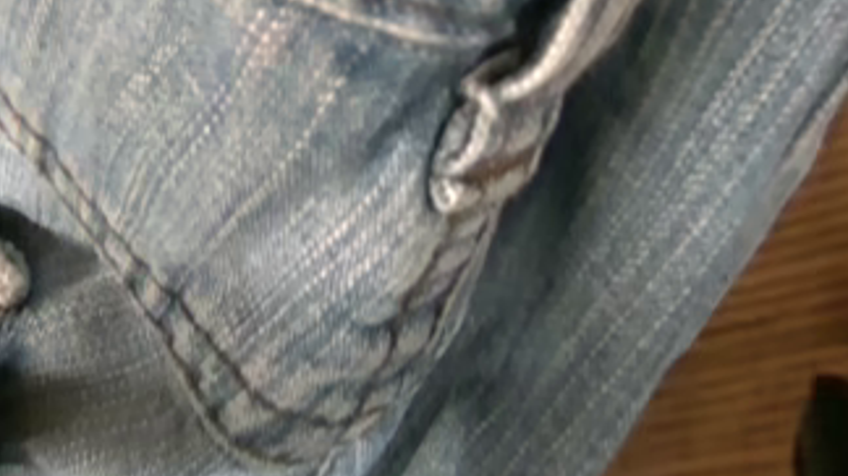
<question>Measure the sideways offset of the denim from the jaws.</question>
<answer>The off-center distance of the denim from the gripper centerline is 0.021 meters to the left.</answer>
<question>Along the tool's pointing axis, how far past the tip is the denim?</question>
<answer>Along the tool axis, the denim sits beyond the tool tip by 0.005 meters.</answer>
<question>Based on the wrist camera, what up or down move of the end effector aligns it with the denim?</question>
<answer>The up/down offset of the denim from the tool axis, in the end effector's frame, is 0.041 meters up.</answer>
